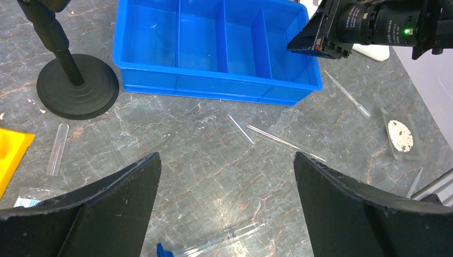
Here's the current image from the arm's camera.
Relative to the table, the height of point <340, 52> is 14.6 cm.
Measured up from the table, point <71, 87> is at 1.8 cm.
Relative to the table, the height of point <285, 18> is 5.0 cm.
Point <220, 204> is 0.0 cm above the table.
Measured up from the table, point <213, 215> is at 0.0 cm.
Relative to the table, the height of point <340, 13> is 18.7 cm.
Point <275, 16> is 4.9 cm above the table.
